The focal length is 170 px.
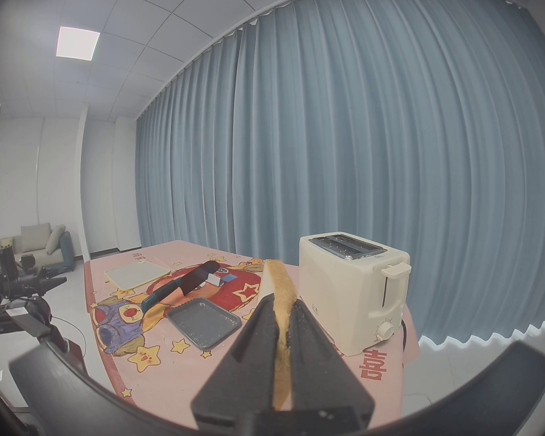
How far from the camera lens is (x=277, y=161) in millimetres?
1125

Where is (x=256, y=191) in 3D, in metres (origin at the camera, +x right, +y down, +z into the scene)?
(-0.120, -0.199, 1.254)

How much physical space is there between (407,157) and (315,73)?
2.639 ft

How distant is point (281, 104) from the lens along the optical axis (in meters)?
1.050

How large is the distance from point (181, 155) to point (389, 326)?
225.0 centimetres

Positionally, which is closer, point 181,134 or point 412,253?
point 412,253

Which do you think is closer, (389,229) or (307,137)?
(389,229)

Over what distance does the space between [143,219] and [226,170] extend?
8.472 ft

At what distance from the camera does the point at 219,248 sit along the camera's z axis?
1581mm

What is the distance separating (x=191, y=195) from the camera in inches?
69.98

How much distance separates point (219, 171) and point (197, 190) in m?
0.435

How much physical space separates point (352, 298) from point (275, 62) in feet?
4.956

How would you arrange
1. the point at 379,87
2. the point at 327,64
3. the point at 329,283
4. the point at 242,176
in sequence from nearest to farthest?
the point at 329,283, the point at 379,87, the point at 327,64, the point at 242,176

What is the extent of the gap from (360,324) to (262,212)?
3.636 feet

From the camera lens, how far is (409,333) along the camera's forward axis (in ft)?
0.757

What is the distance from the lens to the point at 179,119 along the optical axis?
1.820m

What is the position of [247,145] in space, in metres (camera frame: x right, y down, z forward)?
(-0.200, -0.574, 1.283)

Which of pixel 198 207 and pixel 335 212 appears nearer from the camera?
pixel 335 212

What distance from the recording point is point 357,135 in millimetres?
843

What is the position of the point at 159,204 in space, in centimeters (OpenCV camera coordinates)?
(-171.2, -18.9, 231.9)

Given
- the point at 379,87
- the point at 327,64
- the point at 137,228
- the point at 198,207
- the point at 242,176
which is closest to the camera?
the point at 379,87

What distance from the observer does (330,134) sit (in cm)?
91.6

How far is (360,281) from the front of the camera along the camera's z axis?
0.670 feet
